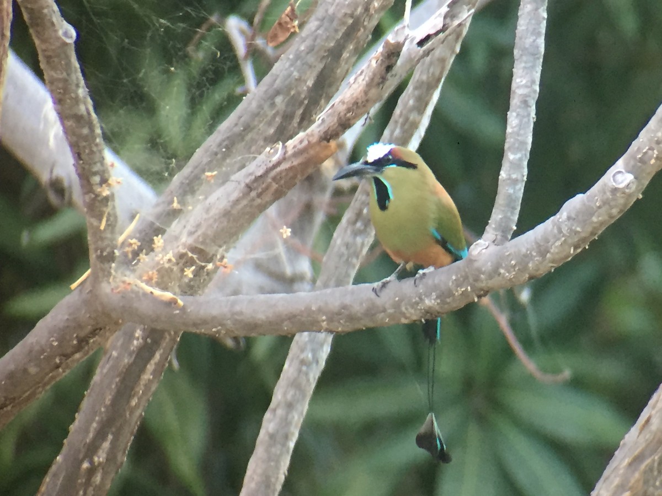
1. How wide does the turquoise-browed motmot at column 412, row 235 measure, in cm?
7.3
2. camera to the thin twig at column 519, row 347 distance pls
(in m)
1.279
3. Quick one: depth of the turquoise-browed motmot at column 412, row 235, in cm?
98.2
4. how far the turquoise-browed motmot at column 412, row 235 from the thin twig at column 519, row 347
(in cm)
35.2
